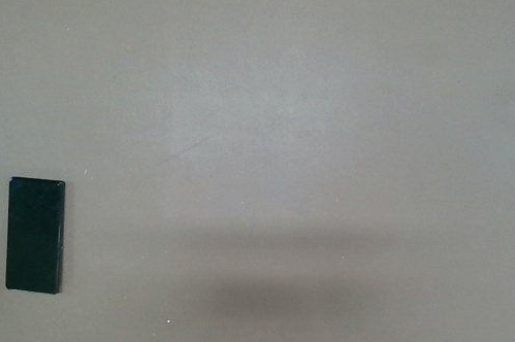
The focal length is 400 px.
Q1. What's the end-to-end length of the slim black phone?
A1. Around 15.6 centimeters, longest side.

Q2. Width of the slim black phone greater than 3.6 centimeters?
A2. yep

